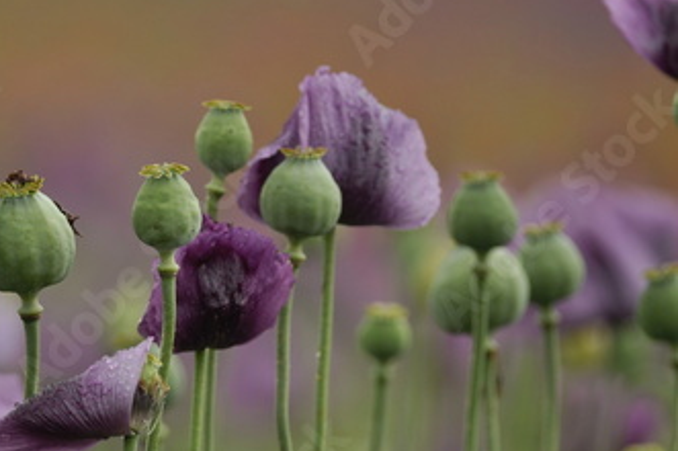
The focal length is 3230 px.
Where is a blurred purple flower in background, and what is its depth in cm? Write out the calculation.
Position in the image: (355, 154)
Endpoints: (287, 119), (439, 197)
Size in pixels = sqrt((439 - 287)^2 + (197 - 119)^2) = 171 px
Actual size: about 6.8 cm
Distance = focal length * actual size / size in pixels = 3230 * 6.8 / 171 = 128.4 cm
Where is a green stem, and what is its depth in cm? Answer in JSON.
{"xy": [320, 402], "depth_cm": 125.3}
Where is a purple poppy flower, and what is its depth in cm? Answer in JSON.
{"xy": [56, 423], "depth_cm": 113.4}
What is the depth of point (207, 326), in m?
1.219
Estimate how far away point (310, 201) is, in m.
1.210
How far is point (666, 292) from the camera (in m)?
1.432
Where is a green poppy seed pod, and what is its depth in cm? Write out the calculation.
Position in the image: (25, 238)
Endpoints: (25, 175), (27, 296)
Size in pixels = sqrt((27 - 25)^2 + (296 - 175)^2) = 121 px
Actual size: about 4.3 cm
Distance = focal length * actual size / size in pixels = 3230 * 4.3 / 121 = 114.8 cm
